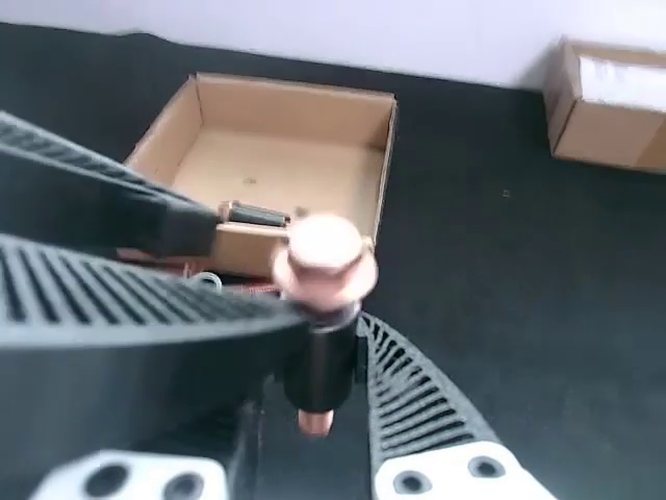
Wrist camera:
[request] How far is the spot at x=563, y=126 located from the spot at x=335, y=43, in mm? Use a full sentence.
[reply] distance from the spot at x=563, y=126 to the spot at x=335, y=43 is roughly 230 millimeters
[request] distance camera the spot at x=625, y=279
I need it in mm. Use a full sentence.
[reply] Looking through the camera, the spot at x=625, y=279 is about 295 millimeters away.
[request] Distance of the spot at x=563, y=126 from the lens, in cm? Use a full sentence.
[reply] Relative to the camera, the spot at x=563, y=126 sits at a depth of 35.7 centimeters.
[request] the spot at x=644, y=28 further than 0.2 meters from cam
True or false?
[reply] true
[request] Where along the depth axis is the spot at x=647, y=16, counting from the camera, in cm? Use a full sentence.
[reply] The z-distance from the camera to the spot at x=647, y=16 is 40.0 centimeters.
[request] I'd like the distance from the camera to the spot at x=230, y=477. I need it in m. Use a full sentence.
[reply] The distance from the camera to the spot at x=230, y=477 is 0.077 meters.
